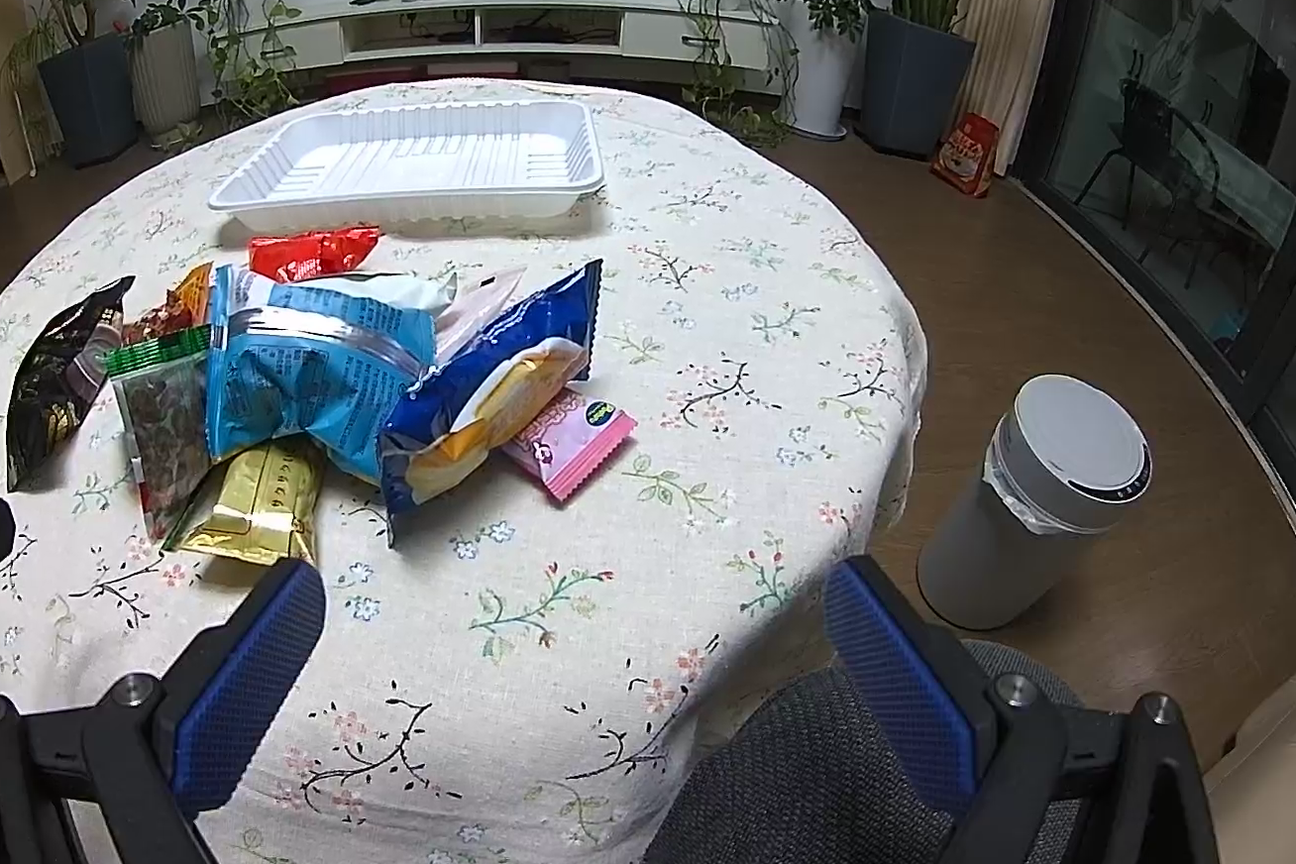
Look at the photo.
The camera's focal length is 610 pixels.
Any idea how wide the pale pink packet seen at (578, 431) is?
The pale pink packet seen at (578, 431): about 3.1 centimetres.
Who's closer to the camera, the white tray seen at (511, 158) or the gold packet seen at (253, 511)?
The gold packet is nearer.
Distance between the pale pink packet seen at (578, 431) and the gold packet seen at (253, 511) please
The distance is about 12.7 centimetres.
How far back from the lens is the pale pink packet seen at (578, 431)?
The depth is 23.9 centimetres.
